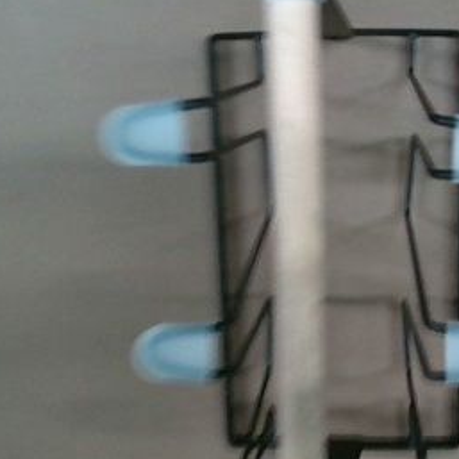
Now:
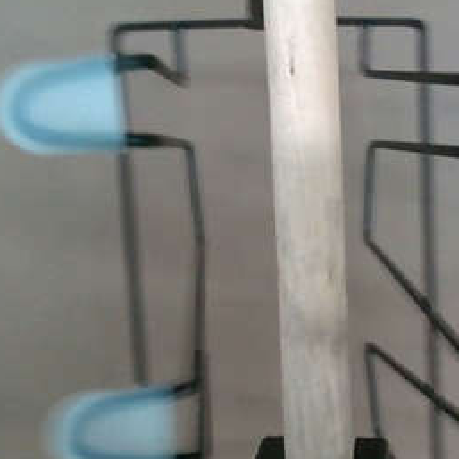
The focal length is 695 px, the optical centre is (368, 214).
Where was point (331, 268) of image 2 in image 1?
moved
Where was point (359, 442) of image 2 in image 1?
on the gripper
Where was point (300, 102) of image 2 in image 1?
moved
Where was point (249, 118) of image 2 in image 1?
out of view
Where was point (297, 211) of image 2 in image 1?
moved
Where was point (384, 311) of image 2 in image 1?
out of view
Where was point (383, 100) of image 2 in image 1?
out of view
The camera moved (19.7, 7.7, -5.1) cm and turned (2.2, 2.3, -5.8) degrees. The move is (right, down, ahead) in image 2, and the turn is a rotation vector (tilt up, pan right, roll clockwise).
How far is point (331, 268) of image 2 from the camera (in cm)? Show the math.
In image 1: it moved, so can't triangulate
Depth by eye: about 13.8 cm
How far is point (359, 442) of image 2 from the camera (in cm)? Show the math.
In image 1: it moves with the camera, so can't triangulate
Depth by eye: about 15.6 cm
